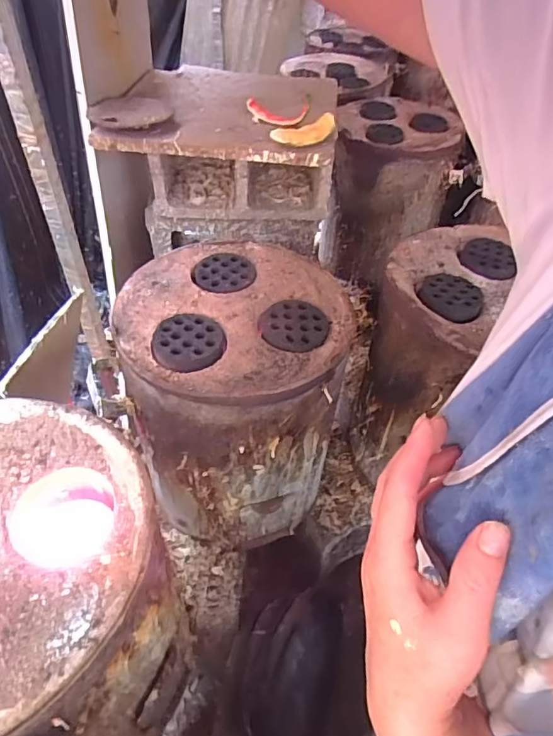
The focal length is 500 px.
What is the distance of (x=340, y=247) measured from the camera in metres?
1.588

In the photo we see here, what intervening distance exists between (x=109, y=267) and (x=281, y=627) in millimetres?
833

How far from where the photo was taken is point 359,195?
56.42 inches

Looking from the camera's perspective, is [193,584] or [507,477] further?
[193,584]

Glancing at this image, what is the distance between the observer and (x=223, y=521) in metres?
0.905

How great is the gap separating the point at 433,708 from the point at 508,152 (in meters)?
0.263

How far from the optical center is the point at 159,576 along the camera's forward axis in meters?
0.567

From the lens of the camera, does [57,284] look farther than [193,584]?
Yes

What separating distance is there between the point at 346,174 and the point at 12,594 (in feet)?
4.251

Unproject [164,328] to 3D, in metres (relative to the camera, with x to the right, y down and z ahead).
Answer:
(-0.165, -0.059, 0.729)

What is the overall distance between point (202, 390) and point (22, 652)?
1.089 feet

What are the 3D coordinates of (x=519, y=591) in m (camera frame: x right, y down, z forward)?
(0.110, 0.102, 0.226)

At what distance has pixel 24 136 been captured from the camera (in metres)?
1.026

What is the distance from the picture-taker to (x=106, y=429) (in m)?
0.602

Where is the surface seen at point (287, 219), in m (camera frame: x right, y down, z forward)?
(0.024, -0.329, 1.101)

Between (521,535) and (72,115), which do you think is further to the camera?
(72,115)

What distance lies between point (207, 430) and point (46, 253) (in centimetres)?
132.6

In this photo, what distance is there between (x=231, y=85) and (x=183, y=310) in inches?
23.72

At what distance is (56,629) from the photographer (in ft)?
1.520

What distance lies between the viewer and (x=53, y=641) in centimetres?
45.7

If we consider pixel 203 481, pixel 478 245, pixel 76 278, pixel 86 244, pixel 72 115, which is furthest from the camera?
pixel 86 244

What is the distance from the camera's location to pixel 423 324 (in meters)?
0.762

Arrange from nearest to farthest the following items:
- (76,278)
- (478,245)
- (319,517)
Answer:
(478,245)
(319,517)
(76,278)
